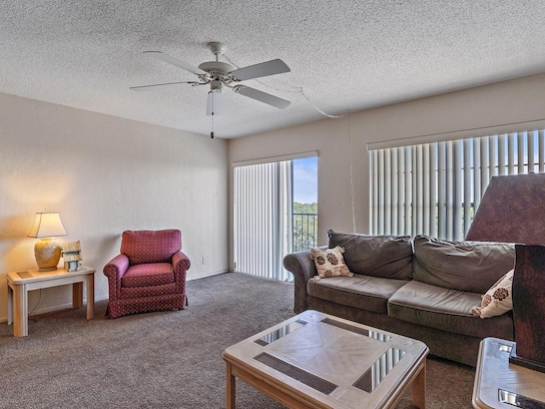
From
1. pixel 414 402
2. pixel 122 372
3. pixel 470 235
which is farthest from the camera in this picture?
pixel 122 372

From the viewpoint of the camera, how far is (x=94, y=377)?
7.20 ft

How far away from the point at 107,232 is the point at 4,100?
1836 millimetres

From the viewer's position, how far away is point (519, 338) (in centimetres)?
120

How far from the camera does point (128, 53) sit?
92.2 inches

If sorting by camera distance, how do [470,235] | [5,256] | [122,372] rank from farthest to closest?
[5,256], [122,372], [470,235]

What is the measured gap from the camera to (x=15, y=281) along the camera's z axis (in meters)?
2.90

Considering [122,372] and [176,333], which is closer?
[122,372]

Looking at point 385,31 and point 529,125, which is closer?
point 385,31

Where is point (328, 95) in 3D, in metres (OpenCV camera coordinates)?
(0.63, -1.23, 3.27)

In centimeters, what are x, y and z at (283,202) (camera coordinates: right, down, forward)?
(18, -3, 480)

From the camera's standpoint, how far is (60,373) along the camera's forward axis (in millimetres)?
2254

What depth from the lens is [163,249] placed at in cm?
403

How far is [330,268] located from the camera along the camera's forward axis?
10.5ft

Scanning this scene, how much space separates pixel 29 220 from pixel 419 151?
459 centimetres

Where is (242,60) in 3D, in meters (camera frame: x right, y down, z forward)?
(-0.25, -1.21, 2.45)

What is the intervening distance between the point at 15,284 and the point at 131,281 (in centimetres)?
101

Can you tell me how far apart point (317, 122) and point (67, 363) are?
3.88 m

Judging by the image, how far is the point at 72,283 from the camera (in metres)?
3.30

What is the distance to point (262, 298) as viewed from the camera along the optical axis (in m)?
3.89

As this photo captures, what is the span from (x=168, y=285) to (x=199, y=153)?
2.47 m

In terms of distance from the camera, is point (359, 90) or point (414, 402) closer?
point (414, 402)

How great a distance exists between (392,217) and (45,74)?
13.0 ft
